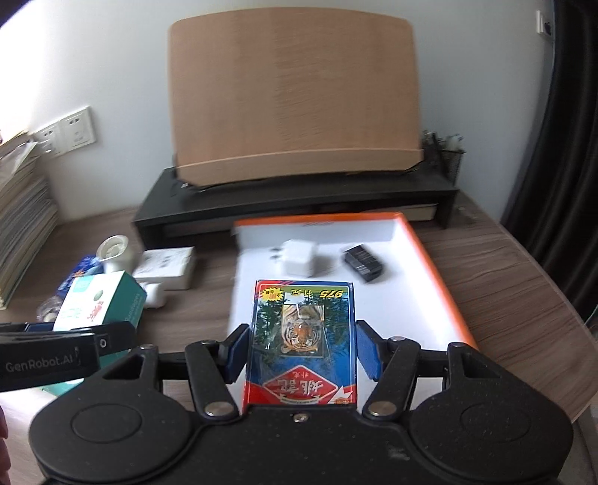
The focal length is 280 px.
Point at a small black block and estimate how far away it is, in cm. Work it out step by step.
Pixel: (364, 263)
Edges: (348, 249), (378, 277)
Size in pixels = sqrt((378 - 348)^2 + (277 - 249)^2) = 41 px
True size: about 5.1 cm
Distance = focal length * true size / size in pixels = 280 * 5.1 / 41 = 34.8 cm
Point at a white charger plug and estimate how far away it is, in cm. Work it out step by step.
Pixel: (297, 257)
Edges: (279, 255), (313, 260)
Size in pixels = sqrt((313 - 279)^2 + (260 - 255)^2) = 34 px
True size: about 4.2 cm
Distance = focal length * true size / size in pixels = 280 * 4.2 / 34 = 34.6 cm
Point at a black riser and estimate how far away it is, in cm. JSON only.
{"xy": [299, 202], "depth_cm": 35.6}
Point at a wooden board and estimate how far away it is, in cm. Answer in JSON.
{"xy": [292, 93], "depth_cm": 34.6}
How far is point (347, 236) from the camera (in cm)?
38.7
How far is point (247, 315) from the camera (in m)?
0.30
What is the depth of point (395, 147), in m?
0.40
